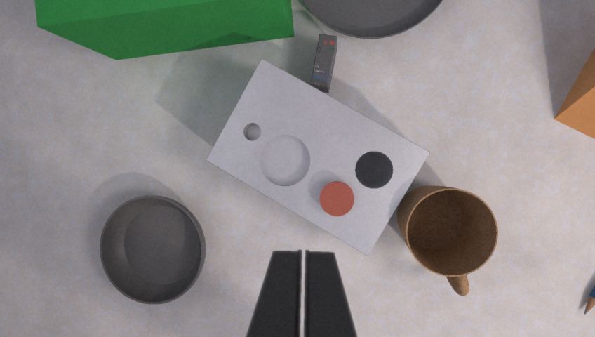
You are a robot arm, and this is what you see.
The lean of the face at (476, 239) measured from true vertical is 2 degrees.
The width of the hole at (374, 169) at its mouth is 3.4 centimeters.
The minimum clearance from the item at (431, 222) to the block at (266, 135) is 0.9 centimeters.
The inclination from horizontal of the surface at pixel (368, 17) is 0 degrees.
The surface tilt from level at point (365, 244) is 0 degrees.
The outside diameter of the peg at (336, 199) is 3.1 centimeters.
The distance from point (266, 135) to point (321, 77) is 8.4 centimeters.
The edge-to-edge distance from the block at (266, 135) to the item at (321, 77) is 0.4 centimeters.
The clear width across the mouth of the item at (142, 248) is 11.4 centimeters.
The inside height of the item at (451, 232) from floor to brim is 8.5 centimeters.
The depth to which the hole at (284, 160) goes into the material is 0.8 centimeters.
